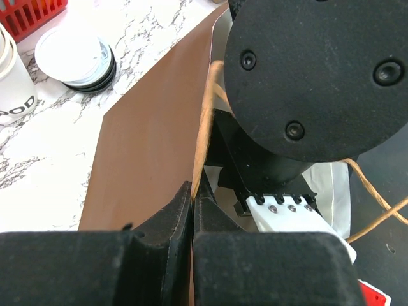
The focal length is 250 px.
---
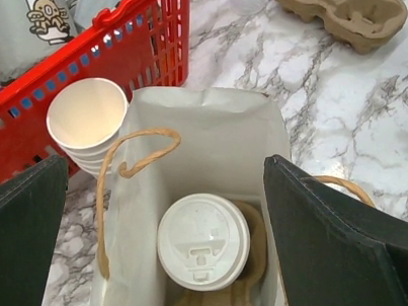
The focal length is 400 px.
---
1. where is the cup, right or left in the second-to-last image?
left
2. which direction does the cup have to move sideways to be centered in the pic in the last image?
right
